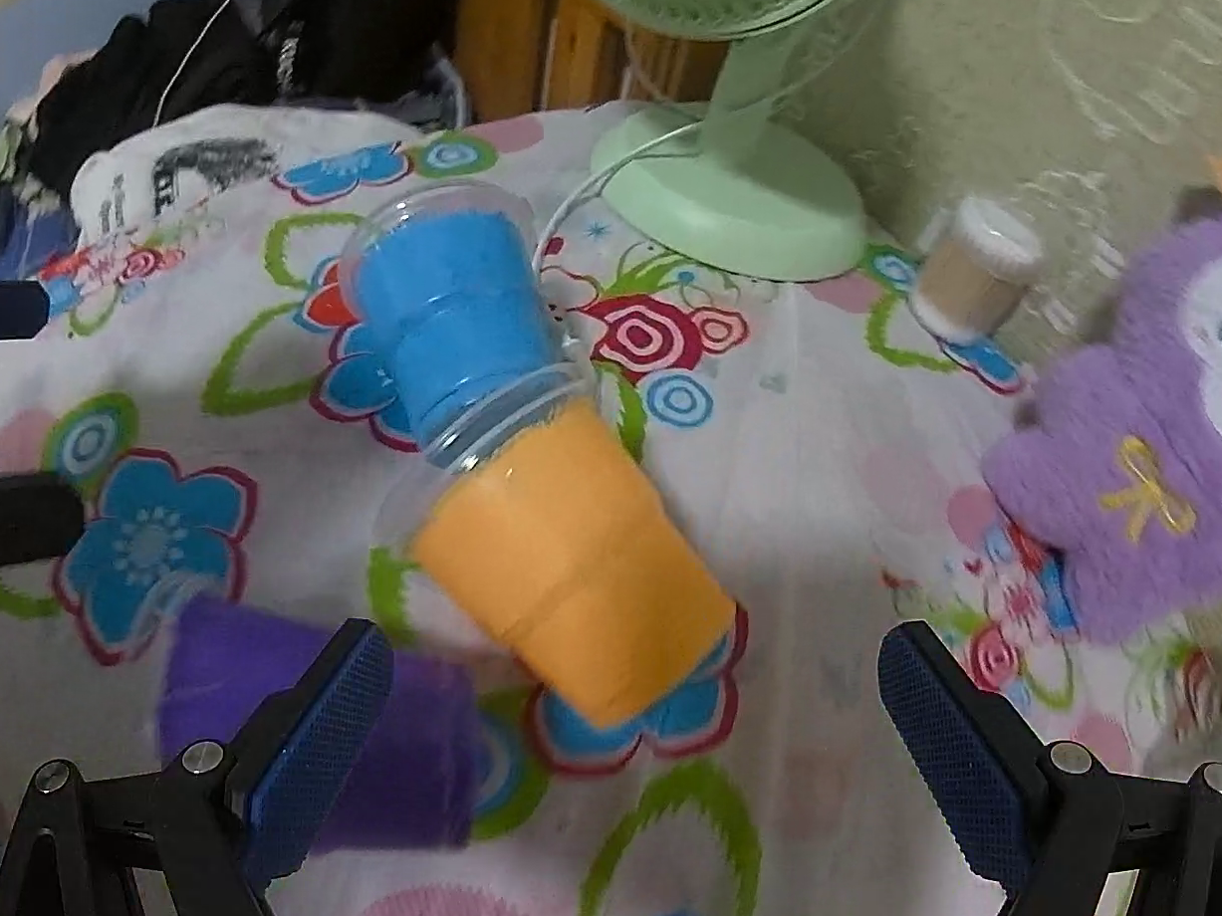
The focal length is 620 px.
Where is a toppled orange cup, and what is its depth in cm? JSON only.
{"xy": [548, 536], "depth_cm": 14.0}
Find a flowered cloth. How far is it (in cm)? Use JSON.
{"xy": [736, 877], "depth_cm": 15.5}
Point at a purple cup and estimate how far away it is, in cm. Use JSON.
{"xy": [415, 774], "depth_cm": 11.7}
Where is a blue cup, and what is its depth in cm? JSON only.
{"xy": [437, 275], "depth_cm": 18.3}
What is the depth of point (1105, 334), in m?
0.263
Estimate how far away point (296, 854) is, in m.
0.065
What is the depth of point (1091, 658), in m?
0.218
